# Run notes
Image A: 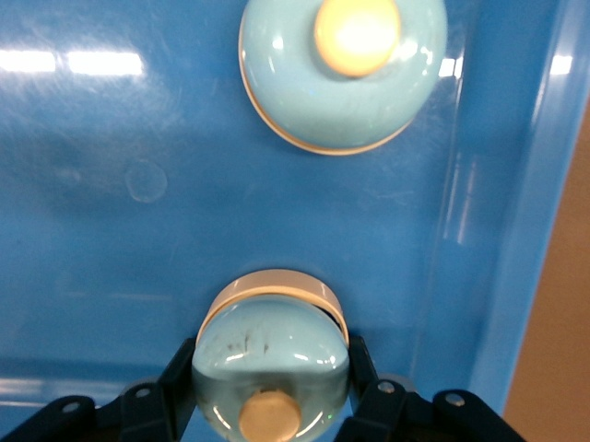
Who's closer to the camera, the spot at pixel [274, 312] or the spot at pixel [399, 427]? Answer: the spot at pixel [399, 427]
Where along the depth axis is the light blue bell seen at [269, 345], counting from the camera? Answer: 11.4 cm
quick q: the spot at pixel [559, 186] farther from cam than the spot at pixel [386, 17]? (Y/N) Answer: Y
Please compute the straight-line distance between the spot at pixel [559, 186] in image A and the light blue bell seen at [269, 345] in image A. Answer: 10.1 cm
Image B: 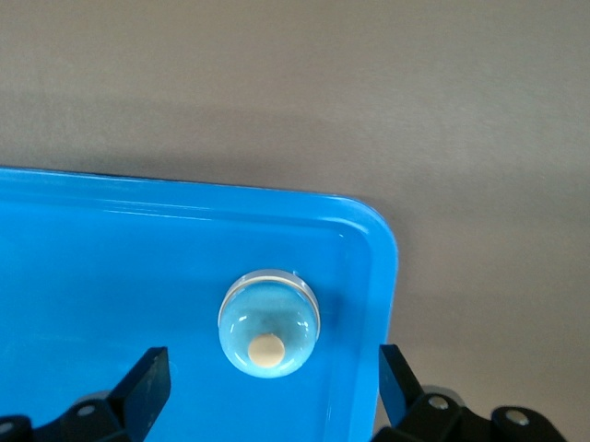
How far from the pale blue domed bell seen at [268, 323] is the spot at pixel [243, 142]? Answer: 10.7 cm
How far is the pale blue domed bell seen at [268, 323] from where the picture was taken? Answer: 19.6 cm
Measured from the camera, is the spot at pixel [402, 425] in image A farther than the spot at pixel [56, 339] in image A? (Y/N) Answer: N
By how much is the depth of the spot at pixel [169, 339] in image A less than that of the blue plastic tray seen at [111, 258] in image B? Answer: 7.1 cm
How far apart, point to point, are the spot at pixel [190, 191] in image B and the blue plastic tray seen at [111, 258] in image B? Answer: 8.3 cm
